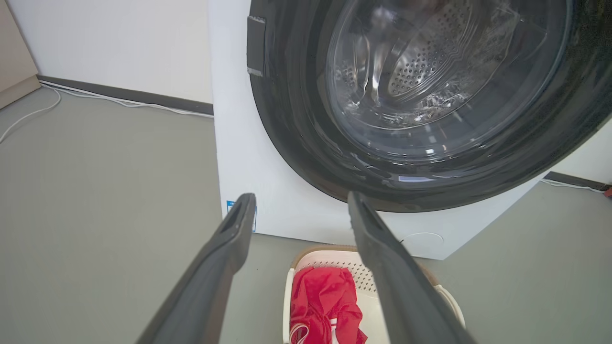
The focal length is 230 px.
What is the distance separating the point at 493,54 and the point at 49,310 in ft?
2.834

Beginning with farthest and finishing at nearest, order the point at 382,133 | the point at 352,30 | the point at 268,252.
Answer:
1. the point at 268,252
2. the point at 382,133
3. the point at 352,30

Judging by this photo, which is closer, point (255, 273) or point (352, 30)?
point (352, 30)

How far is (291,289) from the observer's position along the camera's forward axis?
16.62 inches

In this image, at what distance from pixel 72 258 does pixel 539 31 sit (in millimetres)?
902

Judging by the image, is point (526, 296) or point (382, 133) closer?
point (382, 133)

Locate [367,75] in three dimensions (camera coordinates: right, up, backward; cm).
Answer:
(10.2, 17.4, -37.9)

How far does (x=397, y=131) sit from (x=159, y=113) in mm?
836

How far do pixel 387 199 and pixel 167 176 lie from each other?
59.6cm

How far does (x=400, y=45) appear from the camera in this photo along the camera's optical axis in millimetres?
355

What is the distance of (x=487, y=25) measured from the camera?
32.3 centimetres

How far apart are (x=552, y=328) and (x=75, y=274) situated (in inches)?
48.71

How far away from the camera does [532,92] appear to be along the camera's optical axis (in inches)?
13.98

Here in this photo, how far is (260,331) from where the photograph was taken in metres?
0.453

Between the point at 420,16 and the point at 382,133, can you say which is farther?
the point at 382,133

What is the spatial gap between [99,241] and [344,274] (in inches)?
20.98

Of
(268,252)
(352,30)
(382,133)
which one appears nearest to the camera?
(352,30)

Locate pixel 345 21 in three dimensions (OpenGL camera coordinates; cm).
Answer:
(5.3, 20.9, -29.9)

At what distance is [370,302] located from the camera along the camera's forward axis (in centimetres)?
53.5

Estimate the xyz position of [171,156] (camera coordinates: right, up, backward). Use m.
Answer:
(-0.412, 0.080, -0.722)

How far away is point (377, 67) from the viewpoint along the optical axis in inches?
14.72

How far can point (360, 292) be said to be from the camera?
543mm

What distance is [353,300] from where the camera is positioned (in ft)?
1.458
